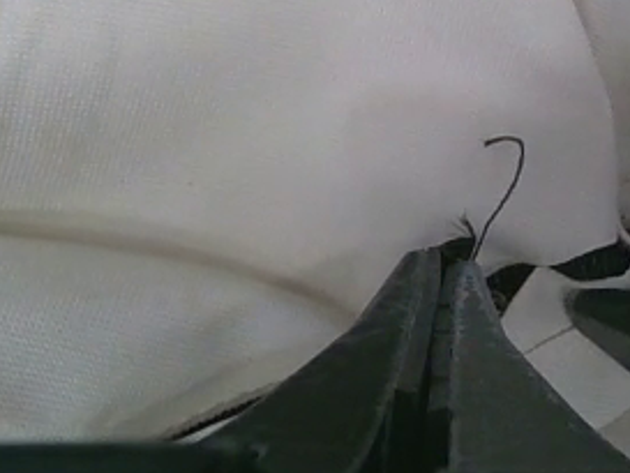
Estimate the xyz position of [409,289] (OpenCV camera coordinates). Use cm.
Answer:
(1.3, 0.7, 12.4)

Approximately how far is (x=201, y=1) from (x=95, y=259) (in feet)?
0.161

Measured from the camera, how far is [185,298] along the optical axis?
0.172 m

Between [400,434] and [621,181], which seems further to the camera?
[621,181]

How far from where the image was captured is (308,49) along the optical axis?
0.164 meters

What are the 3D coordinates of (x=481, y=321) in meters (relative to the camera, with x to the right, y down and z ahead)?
(0.020, 0.010, 0.110)

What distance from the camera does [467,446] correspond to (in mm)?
76

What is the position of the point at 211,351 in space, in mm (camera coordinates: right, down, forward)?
(-18, 20, 174)

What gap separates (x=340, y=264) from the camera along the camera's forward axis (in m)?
0.173

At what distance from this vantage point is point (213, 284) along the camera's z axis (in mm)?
172

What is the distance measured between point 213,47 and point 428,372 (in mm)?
85

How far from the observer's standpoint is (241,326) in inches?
6.83

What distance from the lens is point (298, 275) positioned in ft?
0.570

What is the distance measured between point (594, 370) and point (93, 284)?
92 mm

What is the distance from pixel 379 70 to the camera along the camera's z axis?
16.4 cm

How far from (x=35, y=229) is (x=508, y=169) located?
8.5cm

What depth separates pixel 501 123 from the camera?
0.162m

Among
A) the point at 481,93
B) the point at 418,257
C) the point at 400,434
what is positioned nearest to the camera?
the point at 400,434

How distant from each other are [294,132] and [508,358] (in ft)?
0.263

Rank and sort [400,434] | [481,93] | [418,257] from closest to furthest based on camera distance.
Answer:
[400,434] → [418,257] → [481,93]

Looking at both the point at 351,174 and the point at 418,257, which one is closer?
the point at 418,257

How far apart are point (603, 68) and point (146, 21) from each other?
0.274ft
